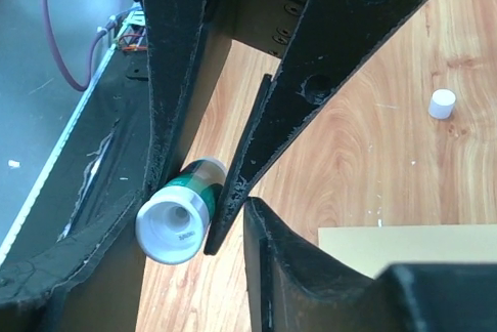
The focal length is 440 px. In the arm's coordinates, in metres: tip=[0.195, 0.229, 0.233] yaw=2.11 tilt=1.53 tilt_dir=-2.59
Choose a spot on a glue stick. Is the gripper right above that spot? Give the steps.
Glue stick: at (174, 217)
Where the gripper would land: (195, 204)
Error right in the image ≈ -0.001 m
Error up in the image ≈ -0.017 m
Image right, in the arm's axes = (cos(yaw), sin(yaw)) = (cos(2.11), sin(2.11)) = (-0.513, 0.858)
Image up, in the arm's axes = (-sin(yaw), cos(yaw)) = (-0.858, -0.513)
Move = error right · image right + error up · image up = -0.001 · (-0.513, 0.858) + (-0.017) · (-0.858, -0.513) = (0.015, 0.008) m
Target = tip + move = (0.195, 0.229) + (0.015, 0.008) = (0.210, 0.237) m
Distance to move = √(0.015² + 0.008²) = 0.017 m
Lined up (within 0.02 m)? 0.017 < 0.02, so yes
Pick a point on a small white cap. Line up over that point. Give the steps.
Small white cap: at (442, 102)
Where the gripper would land: (195, 204)
Error right in the image ≈ 0.182 m
Error up in the image ≈ 0.206 m
Image right, in the arm's axes = (cos(yaw), sin(yaw)) = (cos(2.11), sin(2.11)) = (-0.513, 0.858)
Image up, in the arm's axes = (-sin(yaw), cos(yaw)) = (-0.858, -0.513)
Move = error right · image right + error up · image up = 0.182 · (-0.513, 0.858) + 0.206 · (-0.858, -0.513) = (-0.270, 0.050) m
Target = tip + move = (0.195, 0.229) + (-0.270, 0.050) = (-0.075, 0.279) m
Distance to move = √((-0.270)² + 0.050²) = 0.275 m
Lined up already (within 0.02 m)? 0.275 ≥ 0.02, so no
